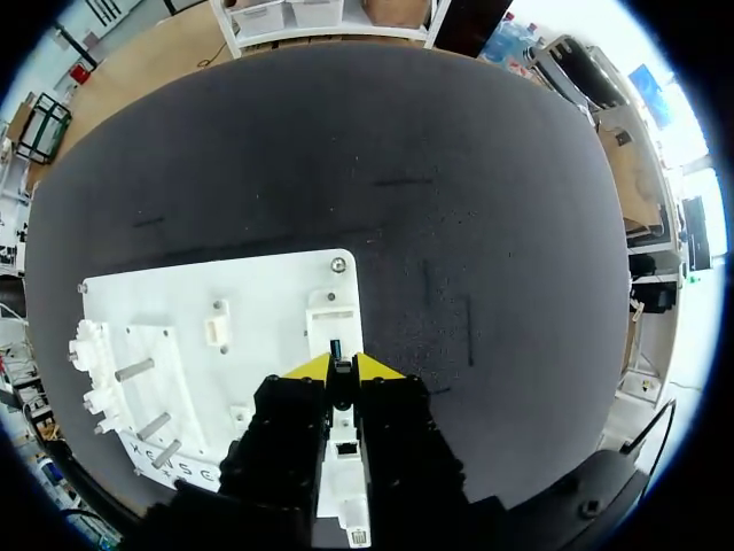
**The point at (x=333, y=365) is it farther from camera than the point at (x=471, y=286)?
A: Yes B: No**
B: No

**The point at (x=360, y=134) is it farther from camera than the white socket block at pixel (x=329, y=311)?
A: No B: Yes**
B: Yes

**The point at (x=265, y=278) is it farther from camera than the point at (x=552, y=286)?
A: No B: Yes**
A: No

